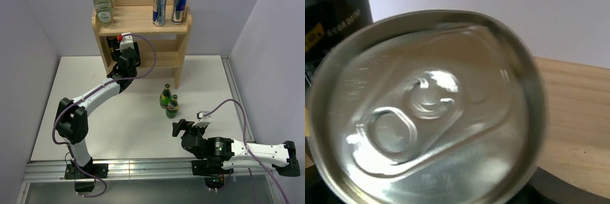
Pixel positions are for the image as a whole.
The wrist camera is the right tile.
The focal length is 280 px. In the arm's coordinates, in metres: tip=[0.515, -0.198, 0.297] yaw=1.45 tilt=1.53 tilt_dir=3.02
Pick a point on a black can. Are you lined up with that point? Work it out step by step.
Black can: at (425, 119)
Where the gripper would land if it went straight down: (434, 139)
Offset right in the picture ≈ -0.005 m
Offset up in the picture ≈ -0.031 m (measured in the arm's xy plane; from this camera angle, the point appears above the landing spot)
Picture right, in the arm's axes = (cos(yaw), sin(yaw)) = (cos(1.45), sin(1.45)) = (0.121, 0.993)
Picture up, in the arm's axes = (-sin(yaw), cos(yaw)) = (-0.993, 0.121)
Move = offset right × picture right + offset up × picture up = -0.005 × (0.121, 0.993) + (-0.031) × (-0.993, 0.121) = (0.030, -0.009) m
Goal = tip + move = (0.515, -0.198) + (0.030, -0.009) = (0.545, -0.207) m
Length of the move = √(0.030² + (-0.009)²) = 0.031 m
Lined up (within 0.02 m)? 0.031 ≥ 0.02, so no
